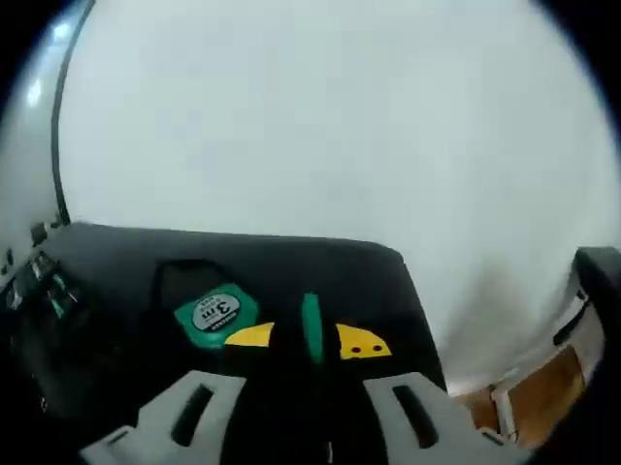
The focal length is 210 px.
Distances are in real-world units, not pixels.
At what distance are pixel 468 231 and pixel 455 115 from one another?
0.541 feet

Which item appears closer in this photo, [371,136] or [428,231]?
[371,136]

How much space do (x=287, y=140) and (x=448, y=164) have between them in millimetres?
208

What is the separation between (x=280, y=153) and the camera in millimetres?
241

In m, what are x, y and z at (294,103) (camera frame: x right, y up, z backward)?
(-0.017, 0.154, -0.211)

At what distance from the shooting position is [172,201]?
296mm

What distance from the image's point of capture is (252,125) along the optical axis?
22.9 cm

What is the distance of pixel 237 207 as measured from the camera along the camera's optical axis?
282 mm

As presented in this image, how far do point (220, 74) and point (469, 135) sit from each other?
341mm

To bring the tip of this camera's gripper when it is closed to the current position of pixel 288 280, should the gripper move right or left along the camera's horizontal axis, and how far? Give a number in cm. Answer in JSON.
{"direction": "left", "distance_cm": 2.8}

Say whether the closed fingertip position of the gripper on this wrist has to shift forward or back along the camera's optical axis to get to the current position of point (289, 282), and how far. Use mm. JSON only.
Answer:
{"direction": "forward", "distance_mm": 42}

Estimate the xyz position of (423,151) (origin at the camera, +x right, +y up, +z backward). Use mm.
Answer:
(141, 98, -209)

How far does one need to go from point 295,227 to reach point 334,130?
137 mm

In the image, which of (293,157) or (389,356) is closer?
(389,356)

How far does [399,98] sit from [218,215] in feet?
0.98

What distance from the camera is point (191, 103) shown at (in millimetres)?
221

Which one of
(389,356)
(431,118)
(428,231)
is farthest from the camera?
(428,231)

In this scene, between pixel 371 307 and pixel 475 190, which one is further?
pixel 475 190

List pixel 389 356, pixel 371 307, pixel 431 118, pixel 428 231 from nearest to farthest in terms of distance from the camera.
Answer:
1. pixel 389 356
2. pixel 371 307
3. pixel 431 118
4. pixel 428 231

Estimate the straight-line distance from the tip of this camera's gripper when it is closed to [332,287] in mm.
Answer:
43

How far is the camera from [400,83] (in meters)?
0.18

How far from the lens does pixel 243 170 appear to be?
0.845 feet

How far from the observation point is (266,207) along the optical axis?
0.28 m

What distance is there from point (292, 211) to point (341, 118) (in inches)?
5.32

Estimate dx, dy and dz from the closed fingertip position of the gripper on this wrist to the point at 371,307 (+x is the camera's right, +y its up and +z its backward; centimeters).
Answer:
(3.9, -0.5, -2.2)

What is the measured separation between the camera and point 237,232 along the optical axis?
0.979 feet

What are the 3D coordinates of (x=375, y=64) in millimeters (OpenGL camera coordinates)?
(80, 199, -173)
